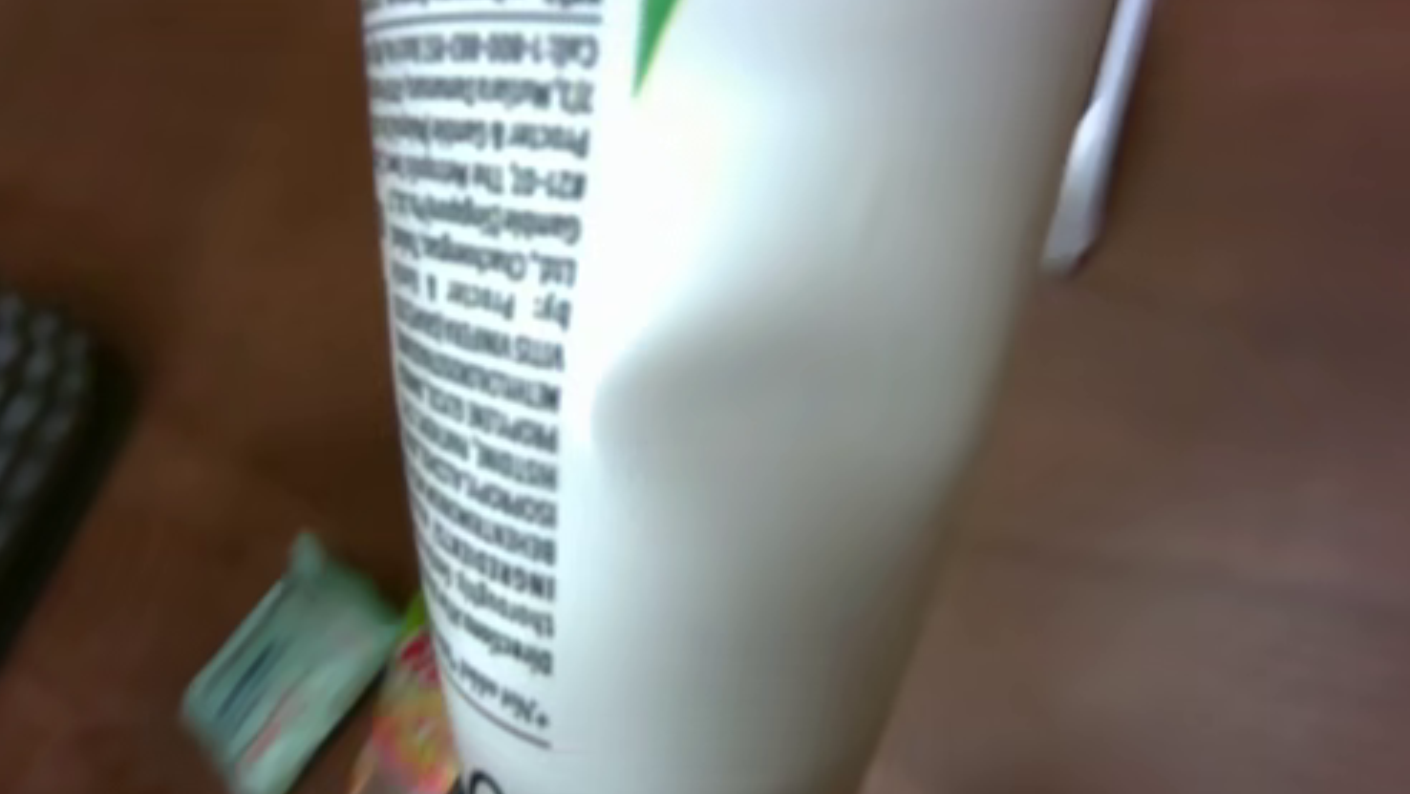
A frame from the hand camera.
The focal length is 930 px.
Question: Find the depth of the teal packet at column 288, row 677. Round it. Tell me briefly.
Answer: Looks like 43 centimeters.

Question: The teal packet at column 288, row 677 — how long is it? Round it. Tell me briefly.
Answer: 11 centimeters end to end.

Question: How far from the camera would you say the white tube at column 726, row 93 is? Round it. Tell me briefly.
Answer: That's 5 centimeters.

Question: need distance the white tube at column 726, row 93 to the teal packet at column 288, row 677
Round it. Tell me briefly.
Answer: Close to 44 centimeters.

